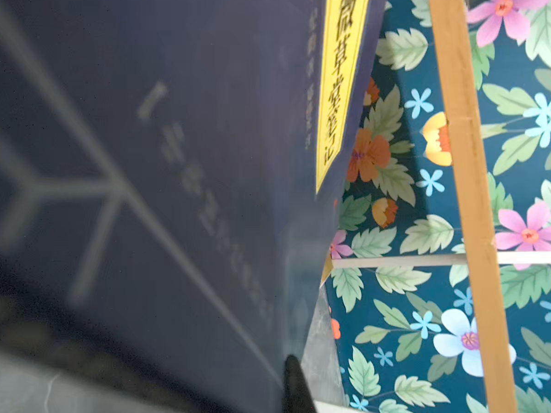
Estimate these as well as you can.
How far back from the lens is the point at column 466, row 334, in cm?
Answer: 42.5 cm
Camera-to-point at column 456, row 250 range, in cm?
Answer: 40.7 cm
closer one? the point at column 437, row 410 / the point at column 415, row 20
Answer: The point at column 415, row 20
Looking at this photo, is the point at column 445, row 378 or the point at column 542, row 361 farther from where the picture was taken?
Answer: The point at column 445, row 378
Give me the range from the camera to the point at column 447, row 166. In cm, please.
Answer: 39.0 cm
